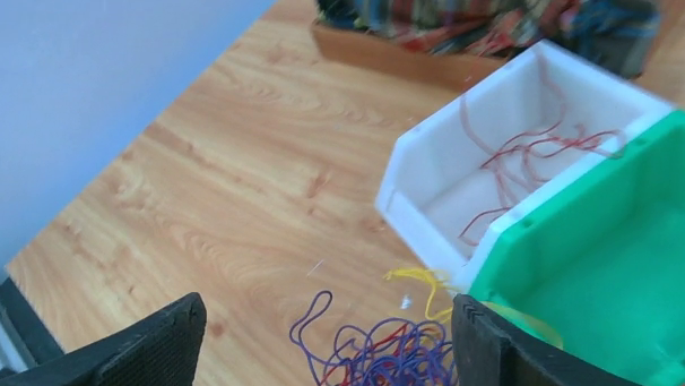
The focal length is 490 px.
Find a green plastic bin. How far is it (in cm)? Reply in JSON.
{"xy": [677, 246], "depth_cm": 33.4}
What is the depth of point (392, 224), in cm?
39.3
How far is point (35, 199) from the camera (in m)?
0.645
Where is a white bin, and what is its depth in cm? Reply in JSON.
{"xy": [438, 190], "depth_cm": 42.4}
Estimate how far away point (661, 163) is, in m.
0.317
